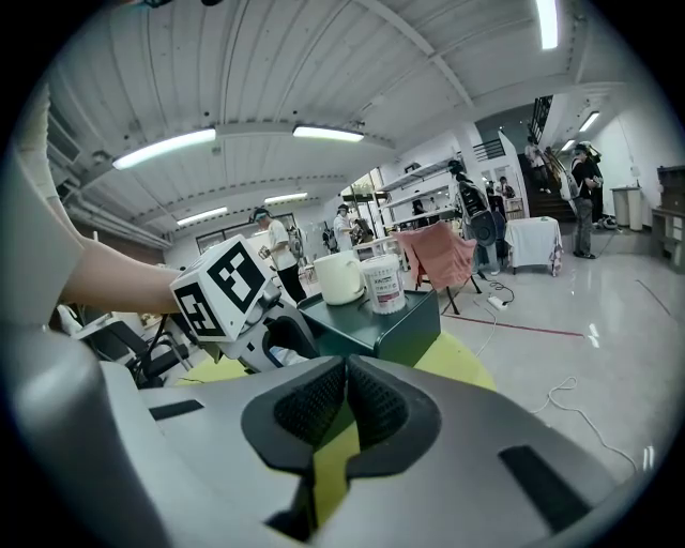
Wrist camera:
pixel [241, 324] observed depth: 0.13m
distance camera to pixel [353, 146]: 2.93m
nearest pick (pixel [420, 232], pixel [297, 280]): Pixel [420, 232]
camera range to pixel [258, 150]: 2.18m
front-most of pixel [347, 274], pixel [300, 295]: Pixel [347, 274]
est. distance pixel [347, 274] to pixel [258, 150]: 3.27m
